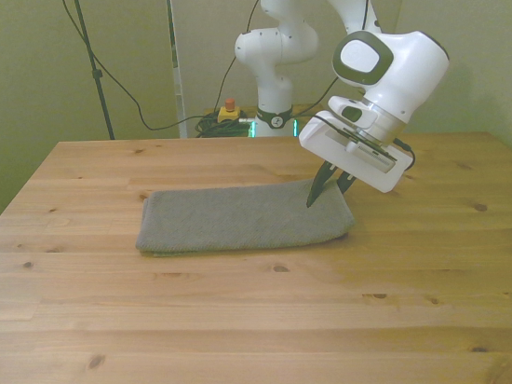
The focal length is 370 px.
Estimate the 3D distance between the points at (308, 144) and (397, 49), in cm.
20.8
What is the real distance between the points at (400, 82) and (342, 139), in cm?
12.9
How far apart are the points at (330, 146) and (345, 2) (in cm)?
31.3
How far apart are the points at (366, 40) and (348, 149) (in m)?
0.184
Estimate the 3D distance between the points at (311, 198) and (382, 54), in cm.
27.8
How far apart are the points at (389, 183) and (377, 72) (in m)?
0.203
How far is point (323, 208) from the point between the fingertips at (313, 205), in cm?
2.1
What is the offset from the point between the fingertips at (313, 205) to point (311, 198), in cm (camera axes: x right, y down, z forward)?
-0.8, -1.4, -1.7
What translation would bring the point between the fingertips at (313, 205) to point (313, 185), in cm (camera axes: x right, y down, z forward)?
-0.4, -3.9, -1.6
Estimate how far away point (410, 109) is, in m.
0.598
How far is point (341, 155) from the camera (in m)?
0.653
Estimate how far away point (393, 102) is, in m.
0.594
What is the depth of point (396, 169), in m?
0.657
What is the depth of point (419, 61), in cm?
57.0
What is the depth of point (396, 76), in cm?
58.8
